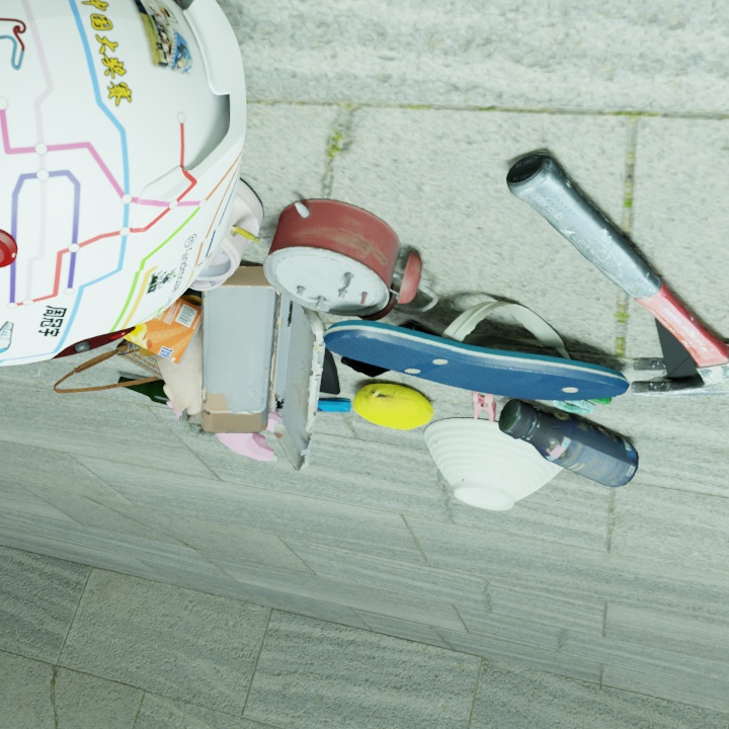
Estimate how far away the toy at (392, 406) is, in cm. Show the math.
Endpoints: (354, 397), (433, 414)
Physical size ≈ 9.3 cm
Size in the image = sqrt((433 - 354)^2 + (414 - 397)^2) = 81 px
Focal length ≈ 930 px
Distance from the camera = focal length * physical size / size in the image = 930 * 9.3 / 81 = 106.8 cm
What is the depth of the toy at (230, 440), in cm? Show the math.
Endpoints: (167, 404), (279, 418)
Physical size ≈ 14.2 cm
Size in the image = sqrt((279 - 167)^2 + (418 - 404)^2) = 113 px
Distance from the camera = focal length * physical size / size in the image = 930 * 14.2 / 113 = 116.9 cm
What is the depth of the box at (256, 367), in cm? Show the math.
Endpoints: (241, 266), (299, 468)
Physical size ≈ 20.9 cm
Size in the image = sqrt((299 - 241)^2 + (468 - 266)^2) = 210 px
Distance from the camera = focal length * physical size / size in the image = 930 * 20.9 / 210 = 92.6 cm
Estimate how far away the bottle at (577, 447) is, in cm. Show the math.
Endpoints: (501, 410), (636, 471)
Physical size ≈ 16.0 cm
Size in the image = sqrt((636 - 501)^2 + (471 - 410)^2) = 148 px
Distance from the camera = focal length * physical size / size in the image = 930 * 16.0 / 148 = 100.5 cm
